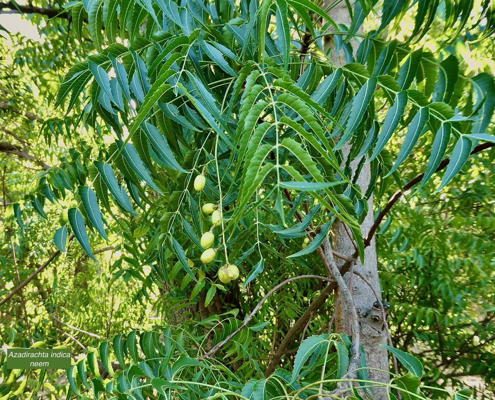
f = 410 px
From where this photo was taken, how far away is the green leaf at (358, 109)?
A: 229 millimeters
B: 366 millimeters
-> B: 366 millimeters
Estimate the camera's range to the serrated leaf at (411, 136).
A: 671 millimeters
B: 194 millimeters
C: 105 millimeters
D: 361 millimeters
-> D: 361 millimeters
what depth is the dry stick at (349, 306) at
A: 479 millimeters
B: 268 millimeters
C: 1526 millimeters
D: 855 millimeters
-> A: 479 millimeters
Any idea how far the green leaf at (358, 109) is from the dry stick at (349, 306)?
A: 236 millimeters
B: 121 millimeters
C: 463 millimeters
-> A: 236 millimeters
